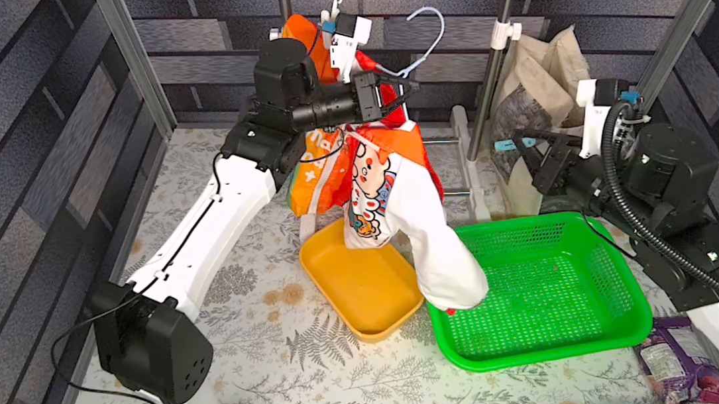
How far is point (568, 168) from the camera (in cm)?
55.6
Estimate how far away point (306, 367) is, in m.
0.85
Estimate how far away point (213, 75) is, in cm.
114.7
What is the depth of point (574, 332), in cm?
89.6
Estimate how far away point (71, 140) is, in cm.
87.7
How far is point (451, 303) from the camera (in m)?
0.80
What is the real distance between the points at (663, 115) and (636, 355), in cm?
57.9
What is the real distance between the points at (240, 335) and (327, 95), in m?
0.52
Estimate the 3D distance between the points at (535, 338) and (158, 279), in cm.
69.2
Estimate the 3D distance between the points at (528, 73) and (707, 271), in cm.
61.2
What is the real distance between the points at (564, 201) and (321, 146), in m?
0.52
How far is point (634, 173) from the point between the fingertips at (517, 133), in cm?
18.6
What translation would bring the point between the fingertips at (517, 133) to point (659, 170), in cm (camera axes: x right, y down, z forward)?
7.8, 4.9, -18.8
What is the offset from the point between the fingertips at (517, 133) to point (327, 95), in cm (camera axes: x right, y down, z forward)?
-25.2, -4.8, -1.8
